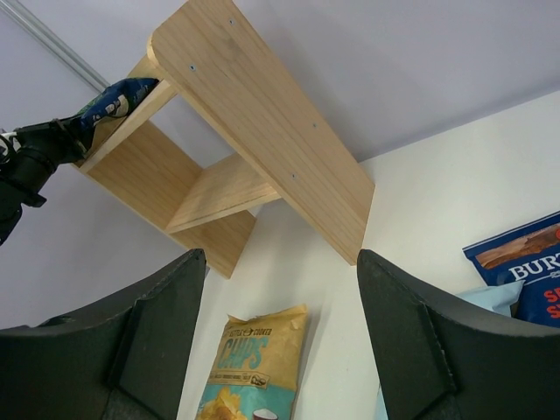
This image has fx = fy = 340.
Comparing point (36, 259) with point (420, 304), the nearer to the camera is point (420, 304).
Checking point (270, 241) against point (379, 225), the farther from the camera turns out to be point (270, 241).
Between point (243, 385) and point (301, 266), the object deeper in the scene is point (301, 266).
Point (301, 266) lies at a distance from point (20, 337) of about 69 centimetres.
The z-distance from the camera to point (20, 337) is 5 centimetres.
